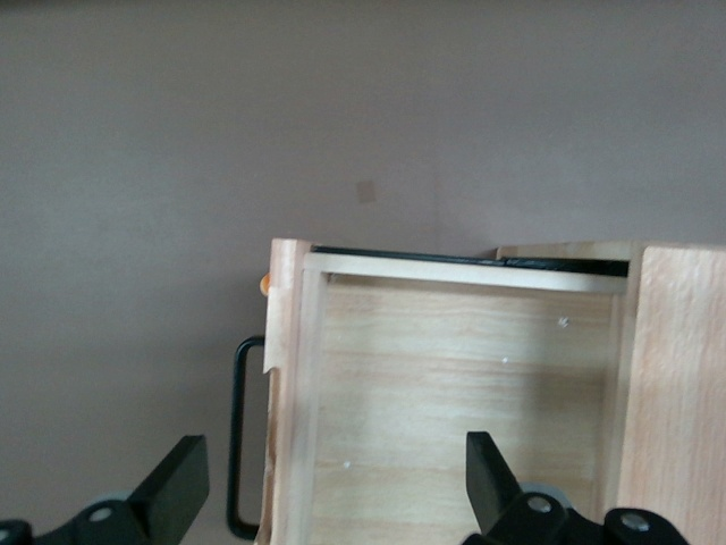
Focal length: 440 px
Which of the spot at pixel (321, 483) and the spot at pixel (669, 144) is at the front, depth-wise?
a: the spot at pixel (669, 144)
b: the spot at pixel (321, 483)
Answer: b
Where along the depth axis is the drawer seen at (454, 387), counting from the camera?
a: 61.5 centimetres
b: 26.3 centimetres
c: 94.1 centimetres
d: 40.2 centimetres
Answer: d
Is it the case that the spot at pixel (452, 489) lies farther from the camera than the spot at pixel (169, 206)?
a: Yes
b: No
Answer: b
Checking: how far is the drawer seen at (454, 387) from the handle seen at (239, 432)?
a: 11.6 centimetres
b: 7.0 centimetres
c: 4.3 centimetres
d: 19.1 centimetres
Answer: d
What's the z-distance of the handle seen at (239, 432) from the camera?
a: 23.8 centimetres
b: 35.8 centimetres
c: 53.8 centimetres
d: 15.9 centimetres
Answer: b
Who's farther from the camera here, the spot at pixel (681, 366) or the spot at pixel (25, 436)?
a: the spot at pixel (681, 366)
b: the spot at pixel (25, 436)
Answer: b
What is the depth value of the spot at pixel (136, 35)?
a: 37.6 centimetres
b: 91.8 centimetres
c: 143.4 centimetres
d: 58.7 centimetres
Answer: d
